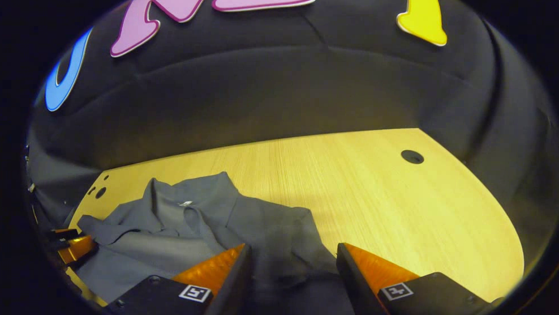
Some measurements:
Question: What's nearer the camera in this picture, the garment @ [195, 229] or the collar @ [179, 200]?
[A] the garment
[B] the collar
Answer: [A] the garment

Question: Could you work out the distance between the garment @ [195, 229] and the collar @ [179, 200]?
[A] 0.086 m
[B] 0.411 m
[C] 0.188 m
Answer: [A] 0.086 m

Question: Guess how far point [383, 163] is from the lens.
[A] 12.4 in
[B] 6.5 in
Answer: [A] 12.4 in

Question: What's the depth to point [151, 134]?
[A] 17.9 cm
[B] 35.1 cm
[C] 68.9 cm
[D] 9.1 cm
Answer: [B] 35.1 cm

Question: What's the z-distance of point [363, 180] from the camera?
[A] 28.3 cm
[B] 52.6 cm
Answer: [A] 28.3 cm

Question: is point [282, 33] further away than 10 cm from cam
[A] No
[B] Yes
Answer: [B] Yes

